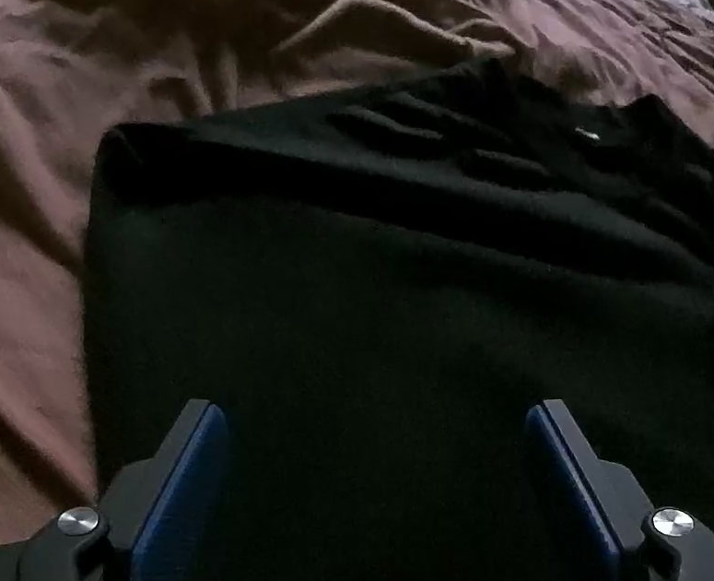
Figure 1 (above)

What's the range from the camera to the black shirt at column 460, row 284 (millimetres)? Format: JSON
{"estimate_mm": 267}
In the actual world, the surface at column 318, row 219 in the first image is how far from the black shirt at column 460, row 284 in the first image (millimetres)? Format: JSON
{"estimate_mm": 74}
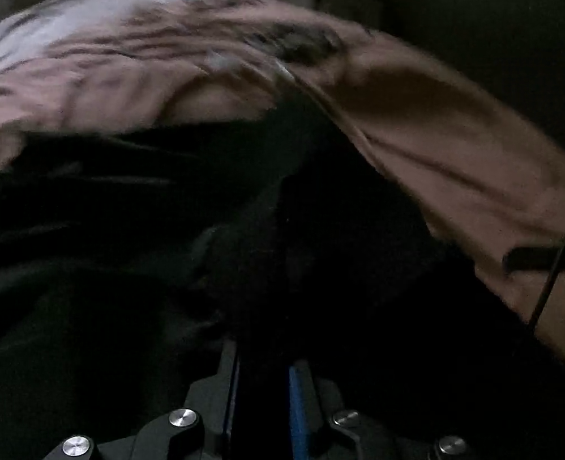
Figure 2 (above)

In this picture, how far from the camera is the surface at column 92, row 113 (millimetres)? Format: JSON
{"estimate_mm": 289}
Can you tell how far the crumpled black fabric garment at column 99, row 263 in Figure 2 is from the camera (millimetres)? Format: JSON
{"estimate_mm": 208}
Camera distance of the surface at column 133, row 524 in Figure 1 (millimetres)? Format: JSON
{"estimate_mm": 78}
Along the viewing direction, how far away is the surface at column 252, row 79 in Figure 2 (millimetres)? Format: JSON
{"estimate_mm": 345}
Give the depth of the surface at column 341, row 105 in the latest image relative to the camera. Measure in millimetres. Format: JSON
{"estimate_mm": 358}
